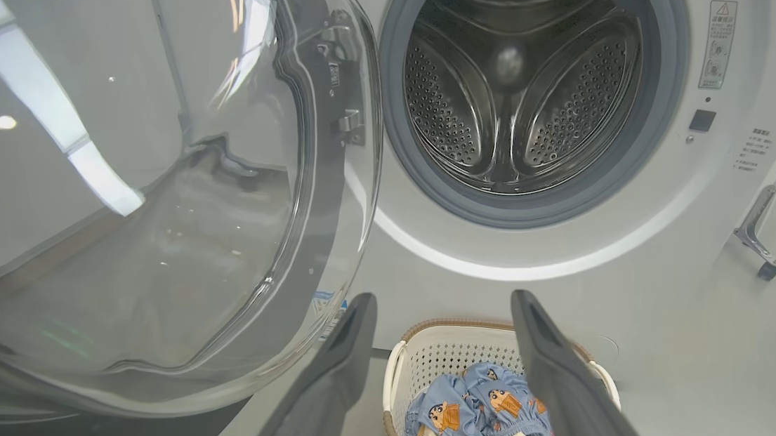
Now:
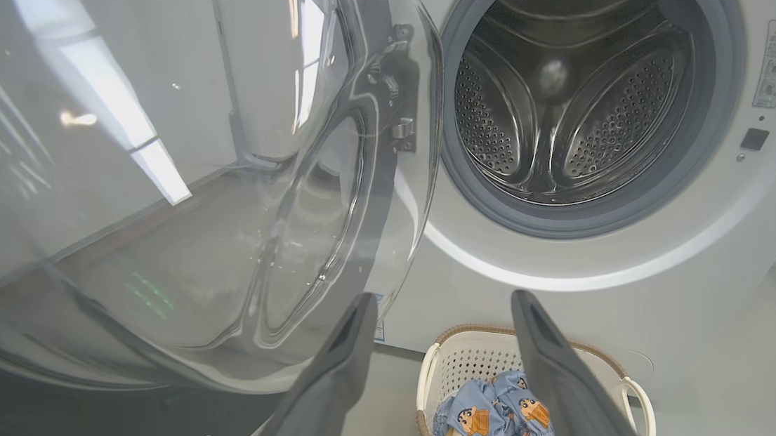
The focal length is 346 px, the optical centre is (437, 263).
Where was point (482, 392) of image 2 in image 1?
[452, 387]
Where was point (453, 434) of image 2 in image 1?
[424, 432]
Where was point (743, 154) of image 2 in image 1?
[692, 136]
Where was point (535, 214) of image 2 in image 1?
[495, 204]
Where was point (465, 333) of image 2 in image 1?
[432, 329]
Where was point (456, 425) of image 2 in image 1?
[427, 421]
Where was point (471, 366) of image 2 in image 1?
[441, 360]
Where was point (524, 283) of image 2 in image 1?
[489, 275]
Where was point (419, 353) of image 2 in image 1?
[389, 351]
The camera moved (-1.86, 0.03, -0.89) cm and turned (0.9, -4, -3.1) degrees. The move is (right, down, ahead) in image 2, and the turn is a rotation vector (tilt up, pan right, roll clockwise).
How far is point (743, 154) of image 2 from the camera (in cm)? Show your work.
Match in image 1: (692, 136)
Lens distortion: too large to triangulate
Depth ≈ 36.2 cm
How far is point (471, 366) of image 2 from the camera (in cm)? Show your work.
Match in image 1: (441, 360)
Lens distortion: small
With the camera's turn undone = (441, 360) rotated by (-0.9, 4, 3.1) degrees = (460, 367)
Parallax in x = 460 − 471 = -11 px
Pixels from centre = 460 − 437 = 23 px
Depth = (focal length × move right − pixels from centre × move ahead) / parallax = (346 × (-1.86) − 23 × (-0.89)) / (-11) = (-643.56 − (-20.47)) / (-11) = -623.09 / (-11) = 56.6 cm
